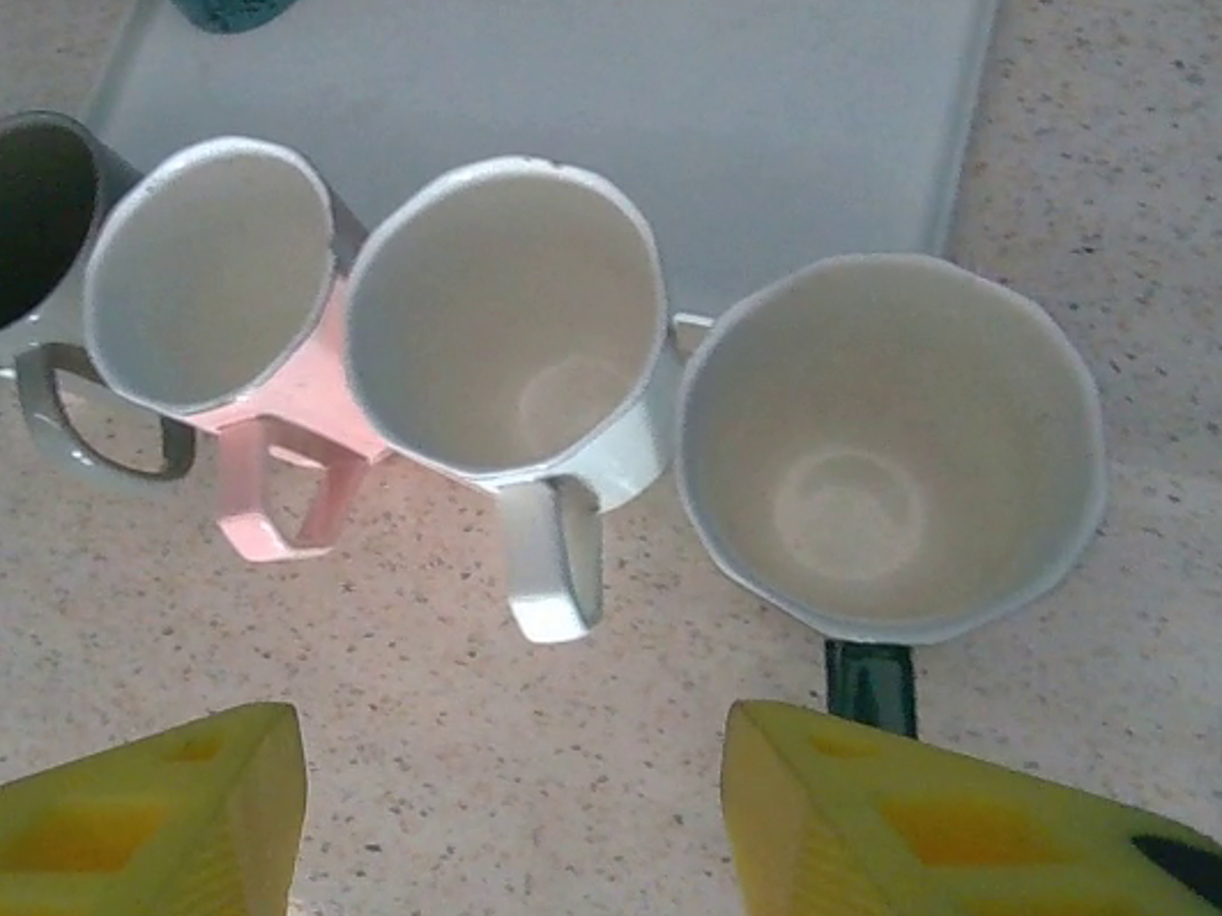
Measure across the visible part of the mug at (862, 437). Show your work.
Actual size: about 8.2 cm
Edge pixels: (730, 309), (1029, 599)
Size in pixels = sqrt((1029 - 730)^2 + (599 - 309)^2) = 417 px
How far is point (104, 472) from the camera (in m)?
0.282
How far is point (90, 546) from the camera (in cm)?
37.1
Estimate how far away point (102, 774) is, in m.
0.073
